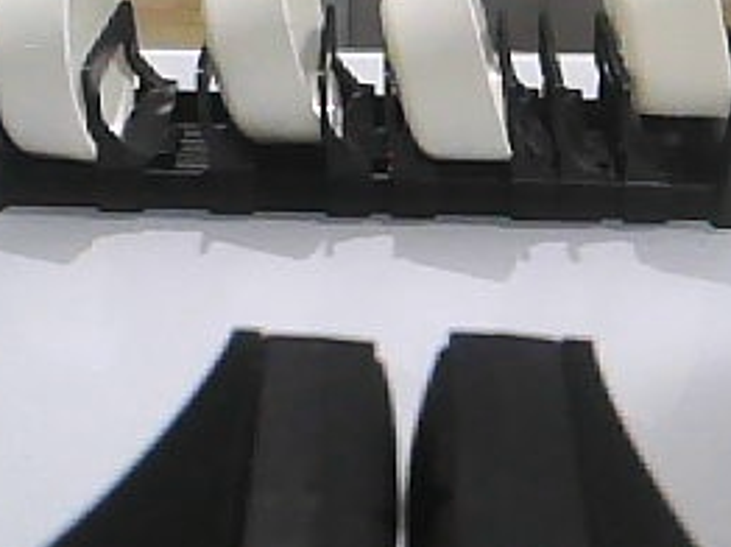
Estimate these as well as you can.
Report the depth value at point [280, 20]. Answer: approx. 0.684 m
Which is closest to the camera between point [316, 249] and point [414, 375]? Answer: point [414, 375]
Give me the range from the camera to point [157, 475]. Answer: approx. 0.101 m
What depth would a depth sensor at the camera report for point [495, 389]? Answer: approx. 0.115 m
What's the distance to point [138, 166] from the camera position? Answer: approx. 0.714 m
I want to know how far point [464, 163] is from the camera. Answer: approx. 0.716 m
